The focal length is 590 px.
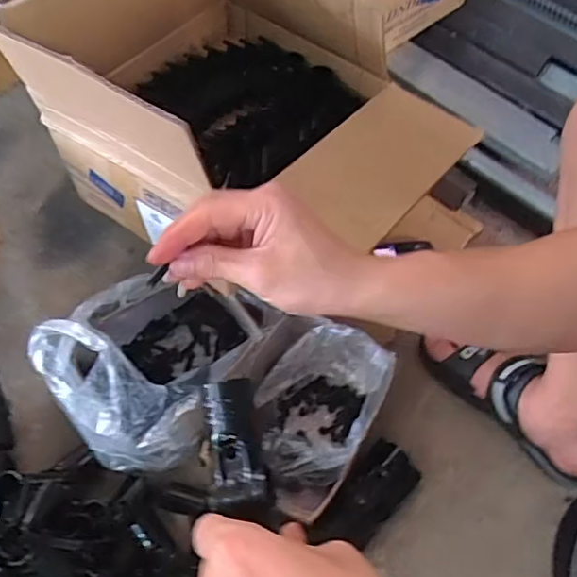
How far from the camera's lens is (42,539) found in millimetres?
541

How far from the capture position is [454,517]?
0.69 metres

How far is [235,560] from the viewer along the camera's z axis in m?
0.25

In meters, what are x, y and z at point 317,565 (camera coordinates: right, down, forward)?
(0.013, 0.118, 0.252)

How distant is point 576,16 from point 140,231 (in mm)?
818

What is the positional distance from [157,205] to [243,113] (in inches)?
7.39

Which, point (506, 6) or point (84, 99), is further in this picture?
point (506, 6)

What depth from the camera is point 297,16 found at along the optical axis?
0.74 metres

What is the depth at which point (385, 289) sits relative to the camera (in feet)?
1.27

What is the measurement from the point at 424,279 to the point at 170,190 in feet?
1.08

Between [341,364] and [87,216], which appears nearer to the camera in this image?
[341,364]

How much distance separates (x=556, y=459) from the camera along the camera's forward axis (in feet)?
2.21

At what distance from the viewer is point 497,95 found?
2.994 feet

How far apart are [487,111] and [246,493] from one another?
74.7 cm

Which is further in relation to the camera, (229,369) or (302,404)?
(302,404)

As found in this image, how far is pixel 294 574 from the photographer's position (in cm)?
24.6

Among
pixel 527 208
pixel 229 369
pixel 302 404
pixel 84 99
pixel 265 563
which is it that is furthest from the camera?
pixel 527 208

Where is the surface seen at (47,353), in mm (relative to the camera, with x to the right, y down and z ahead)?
(-265, 72, 655)

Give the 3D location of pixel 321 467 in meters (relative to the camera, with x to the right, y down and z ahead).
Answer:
(0.037, 0.200, 0.658)

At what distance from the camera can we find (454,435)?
0.72 meters

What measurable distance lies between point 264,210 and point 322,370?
38.2 centimetres

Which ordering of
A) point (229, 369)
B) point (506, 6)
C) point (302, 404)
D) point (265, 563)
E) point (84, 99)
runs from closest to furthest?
point (265, 563)
point (84, 99)
point (229, 369)
point (302, 404)
point (506, 6)

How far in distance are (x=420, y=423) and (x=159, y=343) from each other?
348 mm
